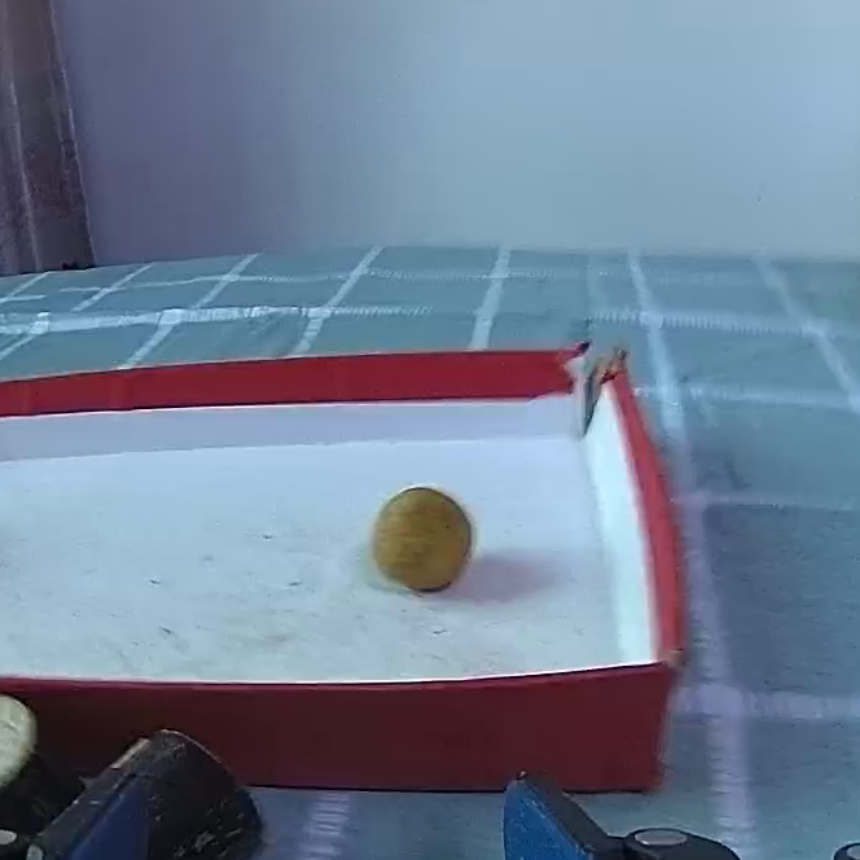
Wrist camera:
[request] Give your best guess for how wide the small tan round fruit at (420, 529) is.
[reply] 2.8 centimeters
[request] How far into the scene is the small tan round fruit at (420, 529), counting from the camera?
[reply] 26.9 centimeters
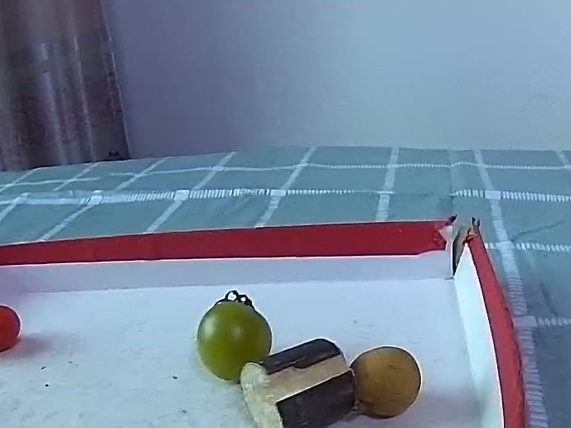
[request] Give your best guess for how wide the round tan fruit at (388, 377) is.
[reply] 2.7 centimeters
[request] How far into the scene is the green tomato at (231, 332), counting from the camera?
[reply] 27.1 centimeters
